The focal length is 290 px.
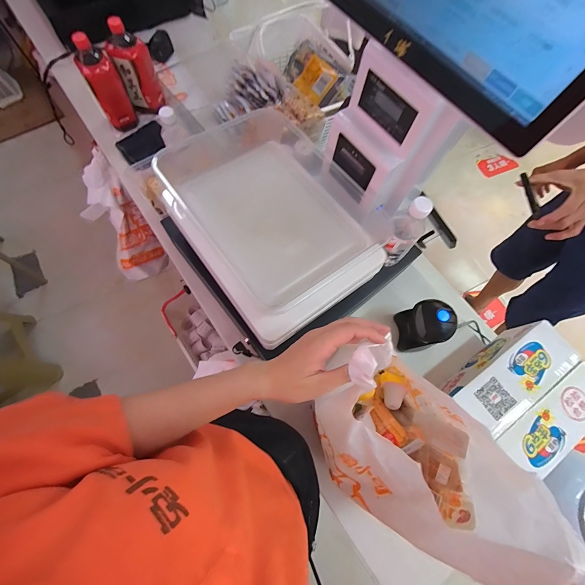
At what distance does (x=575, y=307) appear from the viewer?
86.9 centimetres

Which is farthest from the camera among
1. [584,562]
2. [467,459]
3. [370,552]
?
[370,552]

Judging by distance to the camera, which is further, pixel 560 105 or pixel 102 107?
pixel 102 107

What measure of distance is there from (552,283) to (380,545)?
2.990 feet

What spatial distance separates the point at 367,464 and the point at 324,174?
50.4 centimetres

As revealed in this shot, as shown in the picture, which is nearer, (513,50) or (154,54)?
(513,50)

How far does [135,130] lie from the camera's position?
2.618 ft

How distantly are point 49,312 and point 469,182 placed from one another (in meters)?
2.350

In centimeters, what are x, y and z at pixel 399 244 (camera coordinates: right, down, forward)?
(19.2, -8.5, 52.1)

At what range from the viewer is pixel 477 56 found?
0.292 meters

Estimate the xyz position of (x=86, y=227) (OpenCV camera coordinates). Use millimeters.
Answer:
(-965, -306, 1363)

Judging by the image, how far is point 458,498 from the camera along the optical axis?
43.8 cm

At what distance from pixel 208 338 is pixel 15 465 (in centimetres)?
102.4

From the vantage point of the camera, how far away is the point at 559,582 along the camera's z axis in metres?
0.247

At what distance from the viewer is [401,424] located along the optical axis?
503mm

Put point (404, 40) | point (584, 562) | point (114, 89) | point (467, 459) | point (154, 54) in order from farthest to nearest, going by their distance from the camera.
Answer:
1. point (154, 54)
2. point (114, 89)
3. point (467, 459)
4. point (404, 40)
5. point (584, 562)

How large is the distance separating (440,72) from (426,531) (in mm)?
546

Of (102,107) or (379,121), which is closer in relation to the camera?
(379,121)

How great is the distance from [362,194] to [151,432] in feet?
1.569

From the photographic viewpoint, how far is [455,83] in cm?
32.5

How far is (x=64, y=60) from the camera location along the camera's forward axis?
81.7 centimetres

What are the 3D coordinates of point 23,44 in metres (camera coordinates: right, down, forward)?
(-1.325, -1.219, 1.433)

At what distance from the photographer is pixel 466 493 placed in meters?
0.433
